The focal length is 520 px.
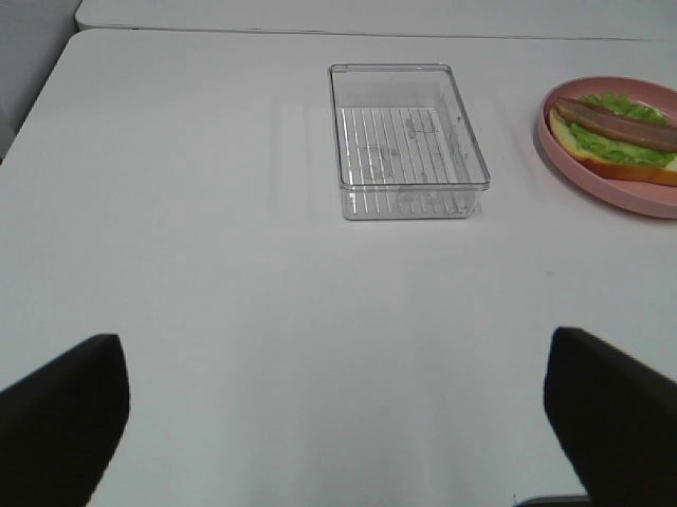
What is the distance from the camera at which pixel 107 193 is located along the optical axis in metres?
0.486

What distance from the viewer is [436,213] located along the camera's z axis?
0.481 m

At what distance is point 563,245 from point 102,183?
0.429m

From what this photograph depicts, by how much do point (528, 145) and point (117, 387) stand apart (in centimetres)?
53.2

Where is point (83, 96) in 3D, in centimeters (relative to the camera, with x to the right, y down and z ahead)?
(-27.9, -14.8, 58.1)

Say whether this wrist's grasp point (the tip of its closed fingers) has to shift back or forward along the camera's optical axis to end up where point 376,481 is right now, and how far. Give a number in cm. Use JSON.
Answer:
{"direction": "forward", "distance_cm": 21.1}

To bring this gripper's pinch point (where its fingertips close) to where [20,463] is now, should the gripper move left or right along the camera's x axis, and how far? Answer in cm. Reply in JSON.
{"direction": "left", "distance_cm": 4.9}

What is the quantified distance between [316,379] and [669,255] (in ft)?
1.102

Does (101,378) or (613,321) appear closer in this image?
(101,378)

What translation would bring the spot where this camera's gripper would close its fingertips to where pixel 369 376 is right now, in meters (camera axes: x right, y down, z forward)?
(0.024, 0.074, 0.258)

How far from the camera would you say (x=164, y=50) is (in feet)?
2.137

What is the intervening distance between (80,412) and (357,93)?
1.738ft

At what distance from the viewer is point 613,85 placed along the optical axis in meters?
0.607

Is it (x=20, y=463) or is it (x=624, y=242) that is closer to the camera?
(x=20, y=463)

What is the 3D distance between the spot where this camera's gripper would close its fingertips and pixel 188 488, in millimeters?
256

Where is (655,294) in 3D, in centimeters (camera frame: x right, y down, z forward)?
(26.7, 5.3, 44.1)

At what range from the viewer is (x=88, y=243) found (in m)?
0.447

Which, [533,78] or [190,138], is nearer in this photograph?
[190,138]

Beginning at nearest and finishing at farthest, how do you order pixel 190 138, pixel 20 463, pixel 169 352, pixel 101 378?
1. pixel 20 463
2. pixel 101 378
3. pixel 169 352
4. pixel 190 138

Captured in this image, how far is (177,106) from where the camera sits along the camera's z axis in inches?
22.77

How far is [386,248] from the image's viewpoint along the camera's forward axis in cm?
46.0

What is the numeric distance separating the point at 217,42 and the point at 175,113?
0.153 metres

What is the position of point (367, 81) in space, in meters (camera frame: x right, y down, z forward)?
(0.035, -0.165, 0.579)

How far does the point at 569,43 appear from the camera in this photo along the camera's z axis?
0.712 m

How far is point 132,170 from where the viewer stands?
1.665ft

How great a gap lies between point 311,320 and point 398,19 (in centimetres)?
50.3

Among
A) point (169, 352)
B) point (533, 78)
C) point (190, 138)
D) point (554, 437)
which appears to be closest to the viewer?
point (554, 437)
